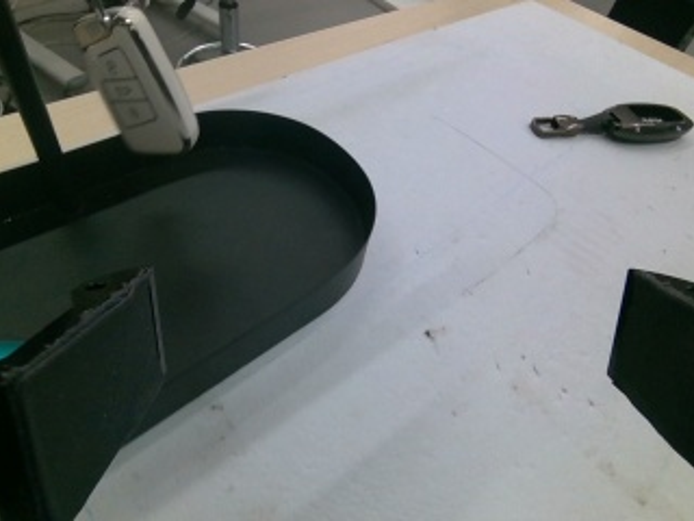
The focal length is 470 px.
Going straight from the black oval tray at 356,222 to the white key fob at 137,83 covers 14.3 cm.
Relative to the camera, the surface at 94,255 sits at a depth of 25.0 cm.
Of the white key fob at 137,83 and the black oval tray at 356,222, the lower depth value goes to the white key fob.
